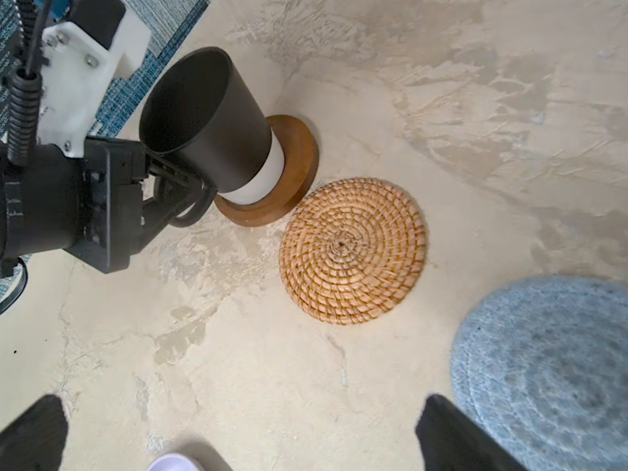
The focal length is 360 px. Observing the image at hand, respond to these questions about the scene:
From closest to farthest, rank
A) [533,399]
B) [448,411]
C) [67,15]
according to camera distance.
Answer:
[448,411]
[67,15]
[533,399]

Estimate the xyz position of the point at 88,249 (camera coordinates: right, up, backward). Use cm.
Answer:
(-12.4, -0.7, -18.3)

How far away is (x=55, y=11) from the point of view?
0.535ft

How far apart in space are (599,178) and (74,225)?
0.969 feet

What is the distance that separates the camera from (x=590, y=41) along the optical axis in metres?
0.28

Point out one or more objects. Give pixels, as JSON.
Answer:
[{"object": "black cup", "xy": [206, 118]}]

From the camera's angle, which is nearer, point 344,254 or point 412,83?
point 344,254

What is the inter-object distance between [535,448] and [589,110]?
0.19m

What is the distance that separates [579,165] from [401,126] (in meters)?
0.11

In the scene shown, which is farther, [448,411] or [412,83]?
[412,83]

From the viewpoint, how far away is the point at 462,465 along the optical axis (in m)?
0.09

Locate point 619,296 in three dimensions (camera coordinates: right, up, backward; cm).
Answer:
(14.5, -2.7, -21.3)

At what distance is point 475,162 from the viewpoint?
0.893 ft

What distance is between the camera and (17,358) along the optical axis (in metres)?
0.39

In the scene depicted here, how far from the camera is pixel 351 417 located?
0.24 meters

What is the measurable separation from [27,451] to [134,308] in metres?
0.30

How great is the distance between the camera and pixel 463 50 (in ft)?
1.03

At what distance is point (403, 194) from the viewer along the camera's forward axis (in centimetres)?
27.9
